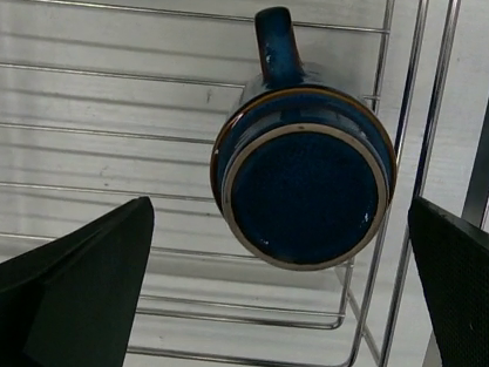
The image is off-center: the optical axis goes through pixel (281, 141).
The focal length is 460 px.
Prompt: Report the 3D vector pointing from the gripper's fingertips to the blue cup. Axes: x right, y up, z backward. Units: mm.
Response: [8, 10, 11]

